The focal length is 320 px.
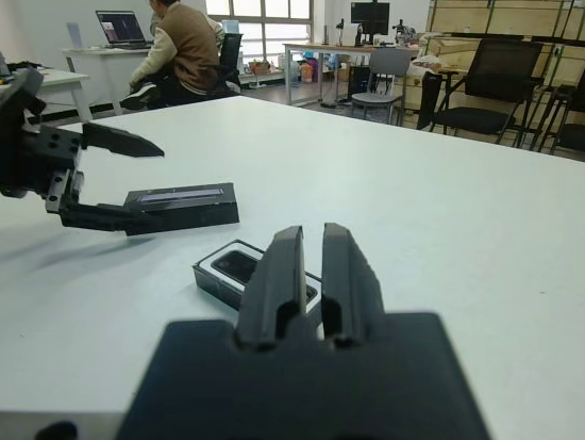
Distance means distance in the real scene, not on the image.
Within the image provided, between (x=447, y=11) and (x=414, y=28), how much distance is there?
1.03 meters

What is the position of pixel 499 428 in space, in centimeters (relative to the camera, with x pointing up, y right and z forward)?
(-11.1, 11.0, 15.3)

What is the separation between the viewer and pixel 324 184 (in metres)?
0.44

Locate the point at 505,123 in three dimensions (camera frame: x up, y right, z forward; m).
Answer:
(0.634, 1.395, 2.033)

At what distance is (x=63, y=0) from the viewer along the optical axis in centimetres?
281.7

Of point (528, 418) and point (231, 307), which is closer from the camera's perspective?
point (528, 418)

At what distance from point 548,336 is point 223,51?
2808mm

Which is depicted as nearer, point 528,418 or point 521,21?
point 528,418

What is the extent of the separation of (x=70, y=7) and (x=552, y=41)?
3.80 meters

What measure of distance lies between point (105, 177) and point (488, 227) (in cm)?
49.6

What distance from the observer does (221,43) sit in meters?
2.54

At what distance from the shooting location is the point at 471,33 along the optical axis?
8.524 ft

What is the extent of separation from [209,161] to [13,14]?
131.12 inches

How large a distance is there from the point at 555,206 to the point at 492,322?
27.0 centimetres

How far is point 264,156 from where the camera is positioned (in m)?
0.55

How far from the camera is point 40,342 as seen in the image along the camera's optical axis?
21.1 centimetres

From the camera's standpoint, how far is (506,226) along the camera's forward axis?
1.116 ft

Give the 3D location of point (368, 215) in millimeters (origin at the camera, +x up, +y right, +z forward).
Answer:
(5, 88, 361)

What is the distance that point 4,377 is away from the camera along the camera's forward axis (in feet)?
0.61

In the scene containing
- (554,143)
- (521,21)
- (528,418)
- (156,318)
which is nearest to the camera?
(528,418)

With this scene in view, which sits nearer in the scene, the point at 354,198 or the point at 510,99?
the point at 354,198

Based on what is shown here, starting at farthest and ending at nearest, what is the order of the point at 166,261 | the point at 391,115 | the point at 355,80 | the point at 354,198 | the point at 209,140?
1. the point at 355,80
2. the point at 391,115
3. the point at 209,140
4. the point at 354,198
5. the point at 166,261

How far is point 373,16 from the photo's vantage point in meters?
3.65
